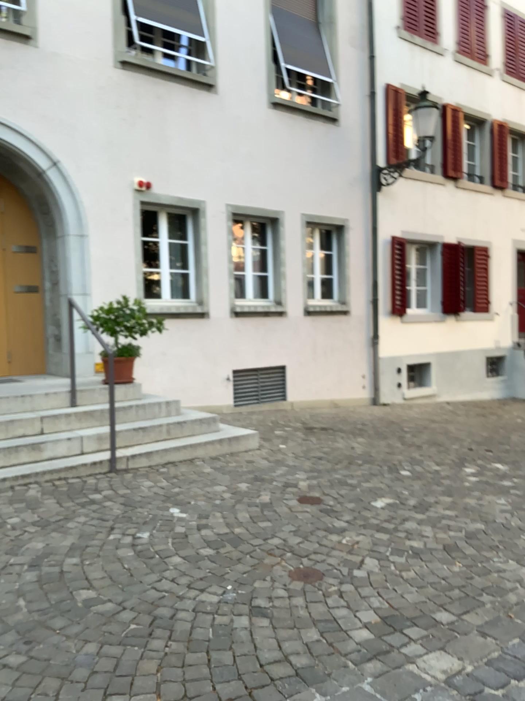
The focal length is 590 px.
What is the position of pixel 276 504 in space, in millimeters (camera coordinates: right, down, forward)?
(107, 1154, 4211)

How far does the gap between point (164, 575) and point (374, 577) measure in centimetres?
113

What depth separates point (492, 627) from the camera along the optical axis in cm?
269

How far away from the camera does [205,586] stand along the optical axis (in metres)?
2.99

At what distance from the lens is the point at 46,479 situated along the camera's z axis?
4785mm

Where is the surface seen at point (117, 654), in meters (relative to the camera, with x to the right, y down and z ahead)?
(-0.59, 1.27, 2.39)

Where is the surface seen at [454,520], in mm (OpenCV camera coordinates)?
(1280, 1178, 3900)

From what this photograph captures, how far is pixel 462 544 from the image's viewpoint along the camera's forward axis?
3.64m

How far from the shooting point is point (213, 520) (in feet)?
12.8

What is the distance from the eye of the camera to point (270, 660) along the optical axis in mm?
2418

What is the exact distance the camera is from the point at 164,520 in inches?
153

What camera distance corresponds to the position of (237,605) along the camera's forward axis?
2801 millimetres

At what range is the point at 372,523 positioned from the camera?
3.88 metres

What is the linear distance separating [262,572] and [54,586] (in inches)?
41.9

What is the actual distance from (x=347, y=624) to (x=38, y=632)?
135 centimetres
